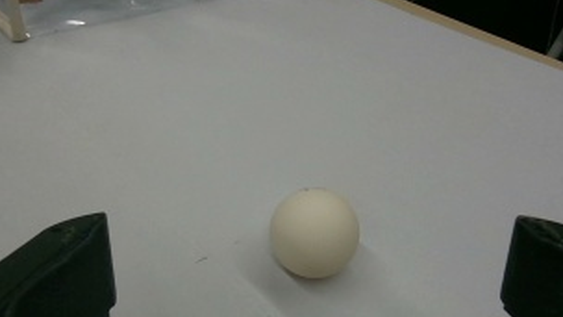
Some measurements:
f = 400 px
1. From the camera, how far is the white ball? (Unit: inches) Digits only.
6
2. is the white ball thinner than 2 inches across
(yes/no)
Yes
